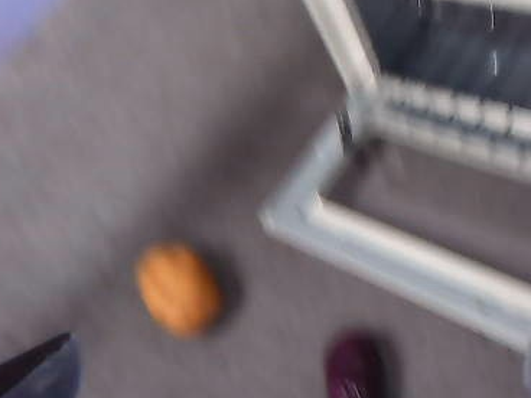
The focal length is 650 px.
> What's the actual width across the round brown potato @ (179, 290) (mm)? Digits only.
60
